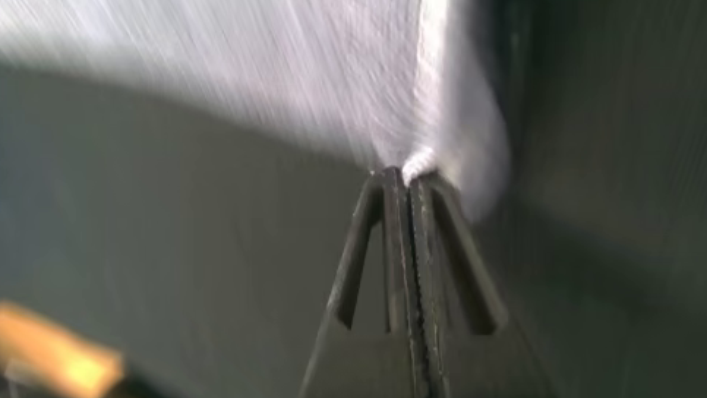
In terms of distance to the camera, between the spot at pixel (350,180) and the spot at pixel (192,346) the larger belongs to the spot at pixel (192,346).
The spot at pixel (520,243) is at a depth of 5 inches.
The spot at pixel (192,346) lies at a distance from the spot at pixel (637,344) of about 7 inches.
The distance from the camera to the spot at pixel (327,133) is 6 inches.
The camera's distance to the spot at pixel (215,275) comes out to 8 inches.
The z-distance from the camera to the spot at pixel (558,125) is 5 inches.
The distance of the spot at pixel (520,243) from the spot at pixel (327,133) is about 3 inches.
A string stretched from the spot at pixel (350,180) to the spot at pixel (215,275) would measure 3 inches.
